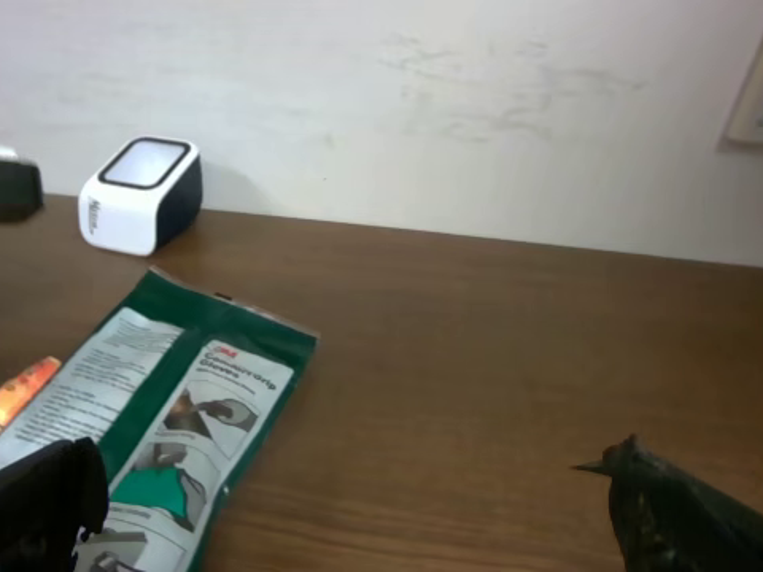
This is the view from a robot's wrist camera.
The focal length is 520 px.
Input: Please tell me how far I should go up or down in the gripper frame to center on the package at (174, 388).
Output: down 0.117 metres
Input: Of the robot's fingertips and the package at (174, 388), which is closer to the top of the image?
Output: the package at (174, 388)
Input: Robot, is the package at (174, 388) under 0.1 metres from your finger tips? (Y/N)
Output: N
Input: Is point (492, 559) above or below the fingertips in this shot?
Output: below
